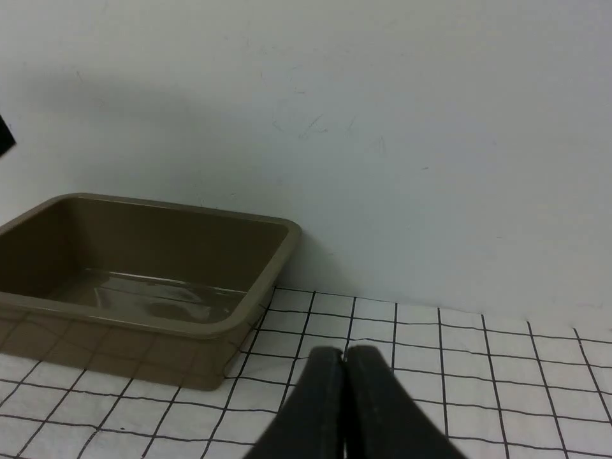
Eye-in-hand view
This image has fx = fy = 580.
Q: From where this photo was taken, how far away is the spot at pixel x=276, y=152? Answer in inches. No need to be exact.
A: About 25 in from the camera.
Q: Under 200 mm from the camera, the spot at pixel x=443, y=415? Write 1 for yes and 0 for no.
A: 0
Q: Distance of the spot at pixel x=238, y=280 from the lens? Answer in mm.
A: 693 mm or so.
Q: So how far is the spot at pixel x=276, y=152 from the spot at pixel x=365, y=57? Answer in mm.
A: About 140 mm, straight-line.
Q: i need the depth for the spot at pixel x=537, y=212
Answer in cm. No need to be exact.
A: Roughly 59 cm.
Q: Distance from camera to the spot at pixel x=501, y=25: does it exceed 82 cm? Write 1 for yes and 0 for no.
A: 0
